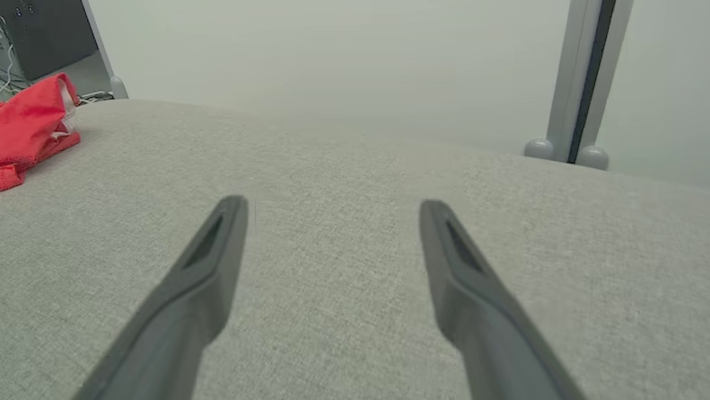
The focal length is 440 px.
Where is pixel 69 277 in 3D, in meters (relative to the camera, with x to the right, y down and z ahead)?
(-0.183, 0.050, 0.272)

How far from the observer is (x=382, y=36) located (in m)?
0.658

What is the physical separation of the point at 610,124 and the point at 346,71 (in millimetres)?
396

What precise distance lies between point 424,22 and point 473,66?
94mm

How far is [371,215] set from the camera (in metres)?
0.304

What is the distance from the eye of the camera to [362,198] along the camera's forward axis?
12.71 inches

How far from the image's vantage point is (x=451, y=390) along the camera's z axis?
0.194 metres

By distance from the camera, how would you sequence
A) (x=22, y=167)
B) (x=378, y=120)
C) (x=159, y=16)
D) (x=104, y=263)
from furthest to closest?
1. (x=159, y=16)
2. (x=378, y=120)
3. (x=22, y=167)
4. (x=104, y=263)

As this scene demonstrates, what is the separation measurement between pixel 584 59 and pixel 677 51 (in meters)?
0.097

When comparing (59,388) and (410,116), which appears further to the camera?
(410,116)

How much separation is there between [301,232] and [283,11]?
1.815 ft

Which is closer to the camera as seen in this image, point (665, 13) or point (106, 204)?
point (106, 204)

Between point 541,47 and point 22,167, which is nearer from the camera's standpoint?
point 22,167

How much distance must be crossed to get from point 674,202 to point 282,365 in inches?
11.45

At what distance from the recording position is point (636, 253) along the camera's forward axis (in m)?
0.261

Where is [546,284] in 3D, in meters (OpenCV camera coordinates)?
(0.104, 0.046, 0.242)

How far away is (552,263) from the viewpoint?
0.255 m

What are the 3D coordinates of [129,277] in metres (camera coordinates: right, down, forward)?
(-0.141, 0.048, 0.267)

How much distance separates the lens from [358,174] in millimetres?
353

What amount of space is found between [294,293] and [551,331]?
0.133 m

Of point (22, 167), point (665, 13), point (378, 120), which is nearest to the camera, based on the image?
point (22, 167)

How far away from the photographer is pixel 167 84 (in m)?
0.963

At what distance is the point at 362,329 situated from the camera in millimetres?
224
